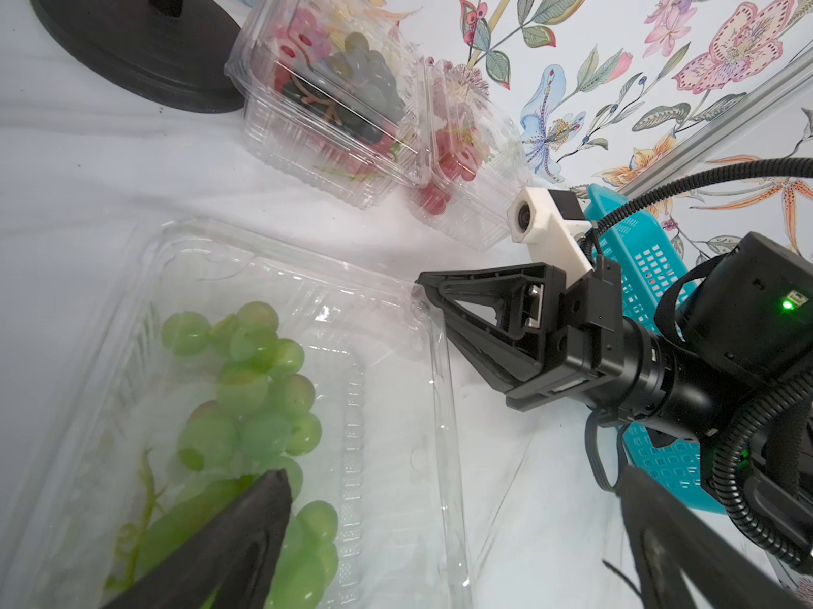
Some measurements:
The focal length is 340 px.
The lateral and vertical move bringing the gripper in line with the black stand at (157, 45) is 7in left and 5in up.
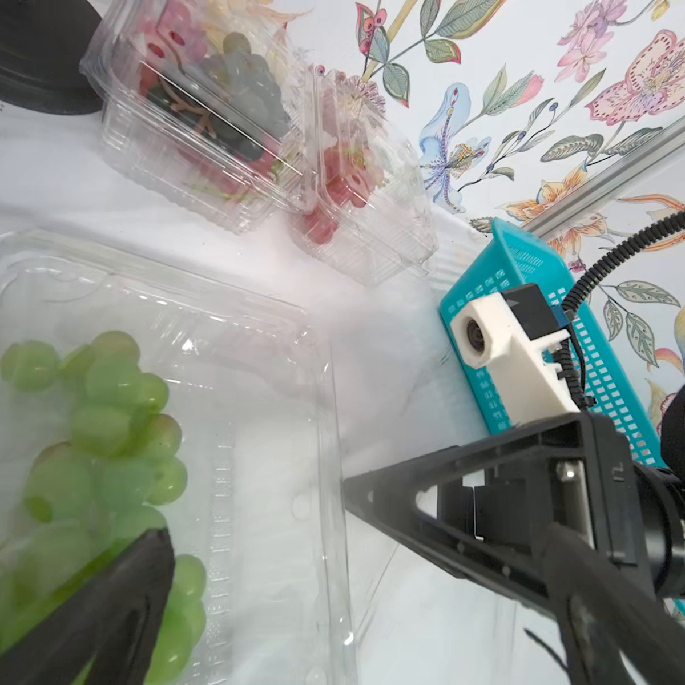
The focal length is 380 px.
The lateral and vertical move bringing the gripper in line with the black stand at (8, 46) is 7in left and 5in up.
